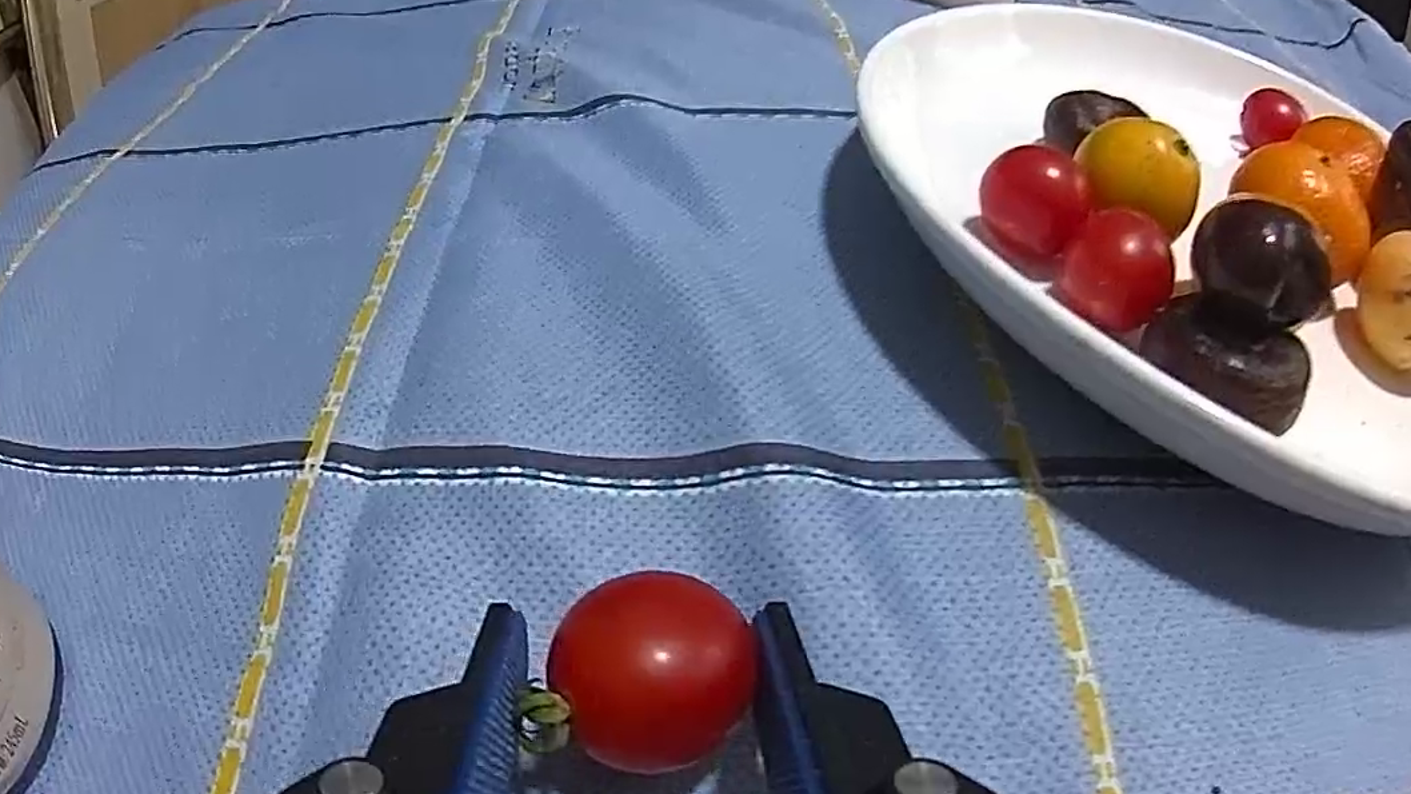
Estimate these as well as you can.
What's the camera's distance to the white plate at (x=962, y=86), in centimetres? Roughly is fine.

24 centimetres

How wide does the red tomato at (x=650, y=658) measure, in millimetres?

27 millimetres

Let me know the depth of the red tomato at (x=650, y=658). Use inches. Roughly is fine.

4 inches

